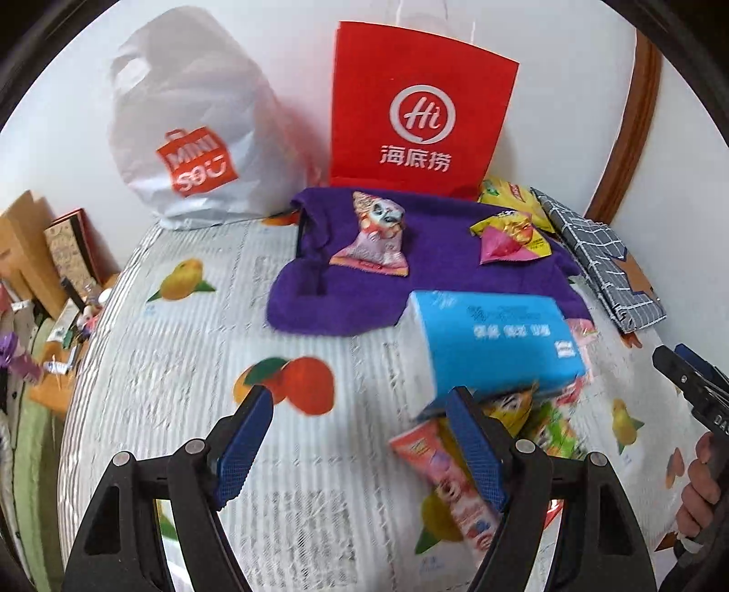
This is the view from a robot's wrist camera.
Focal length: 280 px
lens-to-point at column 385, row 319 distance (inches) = 9.4
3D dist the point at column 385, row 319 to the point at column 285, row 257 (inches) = 5.6
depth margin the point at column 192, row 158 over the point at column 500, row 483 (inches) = 7.5
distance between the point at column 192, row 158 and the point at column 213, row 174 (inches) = 1.4
